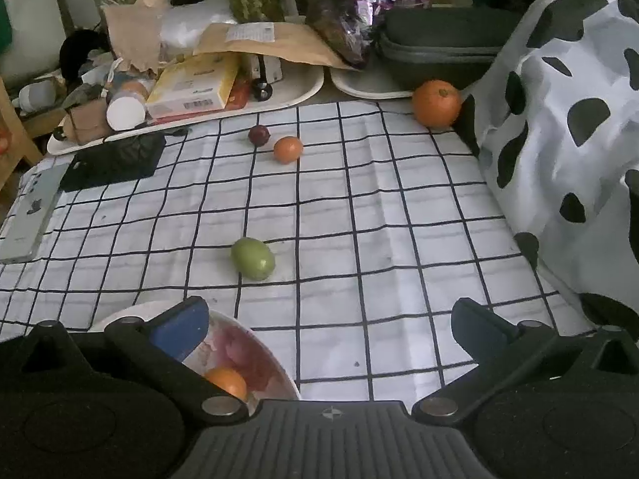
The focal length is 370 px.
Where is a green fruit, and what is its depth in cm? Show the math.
Position in the image: (251, 255)
Edge pixels: (231, 248), (273, 269)
Span in pixels = sqrt((273 - 231)**2 + (269 - 248)**2) = 47 px
Physical span ~ 3.6 cm
Depth = focal length * physical span / span in pixels = 370 * 3.6 / 47 = 28.3 cm
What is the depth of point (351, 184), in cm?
33.0
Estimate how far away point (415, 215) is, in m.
0.299
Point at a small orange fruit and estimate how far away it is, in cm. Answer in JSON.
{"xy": [436, 101], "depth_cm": 34.1}
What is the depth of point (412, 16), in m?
0.394
